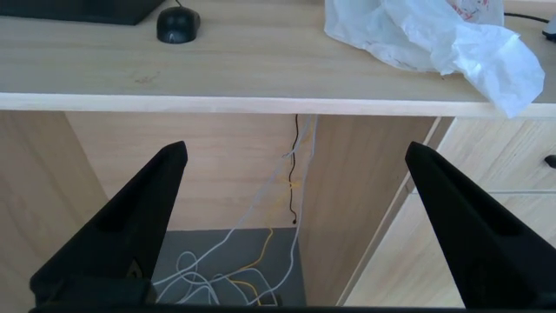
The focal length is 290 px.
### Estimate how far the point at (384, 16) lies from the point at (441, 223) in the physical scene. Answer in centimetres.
~31.4 cm

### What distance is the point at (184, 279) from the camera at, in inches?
~42.7 in

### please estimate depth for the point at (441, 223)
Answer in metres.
~0.107 m

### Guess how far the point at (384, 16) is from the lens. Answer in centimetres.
~34.4 cm

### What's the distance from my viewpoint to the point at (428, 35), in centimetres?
~28.2 cm

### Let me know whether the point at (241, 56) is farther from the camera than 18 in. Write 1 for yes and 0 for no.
0

